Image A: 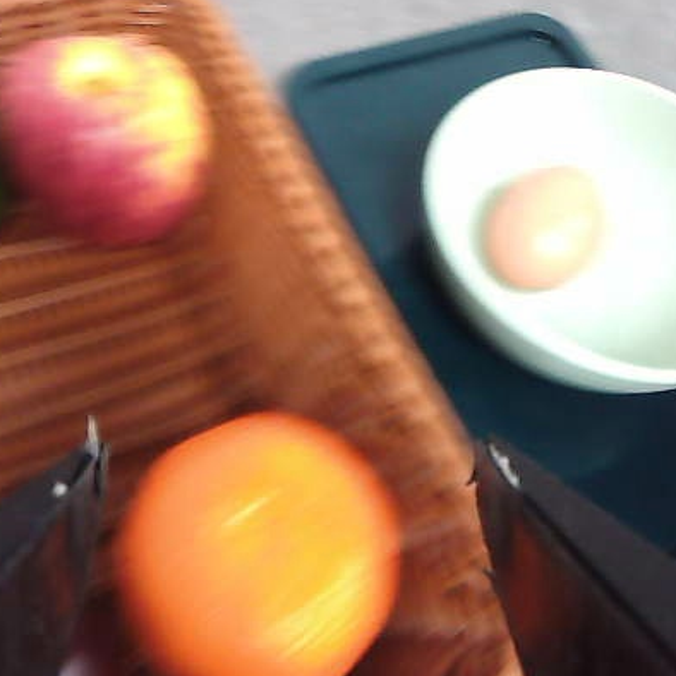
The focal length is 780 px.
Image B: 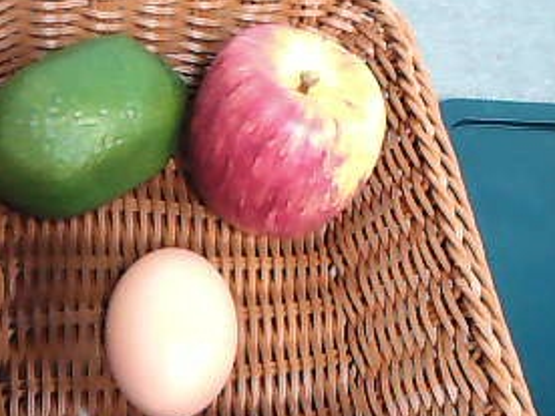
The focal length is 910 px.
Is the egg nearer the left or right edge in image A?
Right.
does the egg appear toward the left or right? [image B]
Left.
